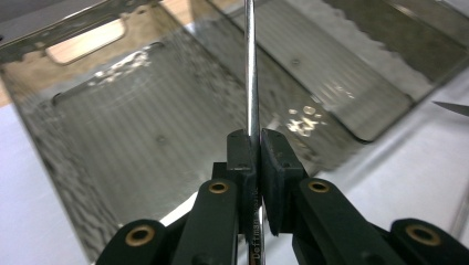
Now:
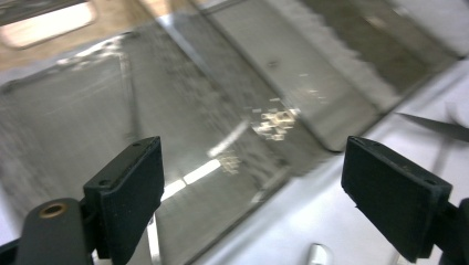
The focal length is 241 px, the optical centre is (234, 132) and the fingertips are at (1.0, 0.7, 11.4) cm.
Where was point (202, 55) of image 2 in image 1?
[228, 57]
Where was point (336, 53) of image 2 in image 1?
[361, 45]
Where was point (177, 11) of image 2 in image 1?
[200, 18]
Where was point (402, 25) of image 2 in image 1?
[433, 10]
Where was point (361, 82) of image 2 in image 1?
[390, 73]
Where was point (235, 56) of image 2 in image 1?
[259, 55]
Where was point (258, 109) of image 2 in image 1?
[285, 106]
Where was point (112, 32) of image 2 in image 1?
[141, 44]
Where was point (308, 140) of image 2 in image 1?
[339, 133]
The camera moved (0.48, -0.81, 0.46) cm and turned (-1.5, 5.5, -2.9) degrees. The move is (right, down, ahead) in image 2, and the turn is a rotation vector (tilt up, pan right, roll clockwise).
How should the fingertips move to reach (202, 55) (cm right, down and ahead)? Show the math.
Same point in image 1: (228, 57)
Lens distortion: small
Without the rotation = (228, 57) rotated by (1.5, -5.5, 2.9) degrees = (209, 49)
Disparity in x = 209 - 202 = 7 px, too small to triangulate
Depth ≈ 27.5 cm
Right of the camera = (x - centre x) · depth / focal length = (202 - 234) · 27.5 / 241 = -3.7 cm
Down from the camera = (y - centre y) · depth / focal length = (55 - 132) · 27.5 / 241 = -8.8 cm
Offset = (right, down, depth) - fingertips = (-3.7, -8.8, 27.5) - (1.0, 0.7, 11.4) = (-4.7, -9.5, 16.1) cm
If I closed now, would that point be between the fingertips? no
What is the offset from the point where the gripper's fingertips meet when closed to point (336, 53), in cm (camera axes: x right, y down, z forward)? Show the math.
Same point in image 1: (361, 45)
Lens distortion: small
Without the rotation = (361, 45) rotated by (1.5, -5.5, 2.9) degrees = (338, 48)
Disparity in y = 48 - 53 = -5 px, too small to triangulate
Depth ≈ 31.6 cm
Right of the camera ≈ 13.5 cm
Down from the camera ≈ -10.5 cm
Offset = (right, down, depth) - fingertips = (13.5, -10.5, 31.6) - (1.0, 0.7, 11.4) = (12.5, -11.2, 20.2) cm
If I closed now, would that point be between the fingertips? no
